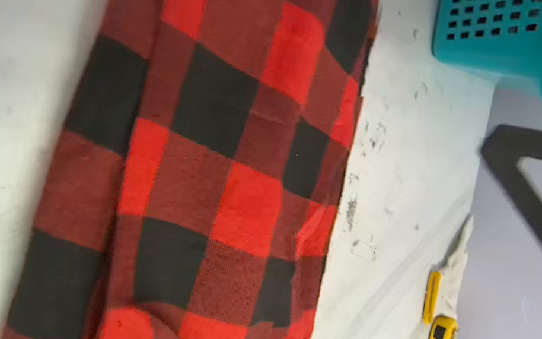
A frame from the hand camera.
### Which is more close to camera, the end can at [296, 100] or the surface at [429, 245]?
I can't see the end can here.

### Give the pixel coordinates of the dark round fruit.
I don't see a dark round fruit.

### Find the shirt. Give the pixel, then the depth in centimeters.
[221, 149], 20 centimetres

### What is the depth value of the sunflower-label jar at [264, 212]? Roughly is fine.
I can't tell, because I don't see any sunflower-label jar.

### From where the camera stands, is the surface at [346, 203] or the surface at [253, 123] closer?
The surface at [253, 123]

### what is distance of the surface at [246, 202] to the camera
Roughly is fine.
Around 21 centimetres

